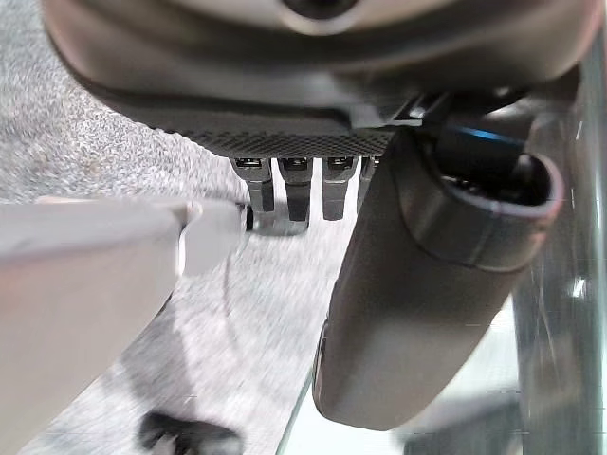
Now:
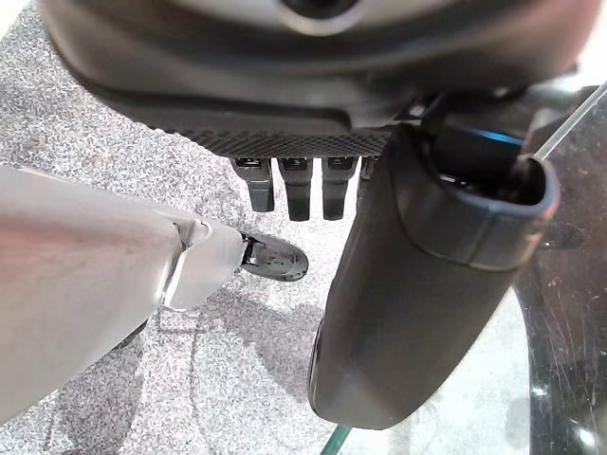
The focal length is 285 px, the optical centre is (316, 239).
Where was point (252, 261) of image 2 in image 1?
[256, 225]
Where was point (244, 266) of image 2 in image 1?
[250, 232]
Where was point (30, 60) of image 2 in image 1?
[5, 87]
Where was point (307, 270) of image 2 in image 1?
[309, 225]
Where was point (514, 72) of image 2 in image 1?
on the gripper
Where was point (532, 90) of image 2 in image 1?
on the gripper
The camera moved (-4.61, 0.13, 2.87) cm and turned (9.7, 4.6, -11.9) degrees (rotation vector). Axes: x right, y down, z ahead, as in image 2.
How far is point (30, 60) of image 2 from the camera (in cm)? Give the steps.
Same point in image 1: (5, 87)
Lens distortion: too large to triangulate
Depth by eye ≈ 47.1 cm
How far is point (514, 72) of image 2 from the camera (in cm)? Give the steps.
Same point in image 1: it moves with the camera, so can't triangulate
Depth by eye ≈ 4.5 cm
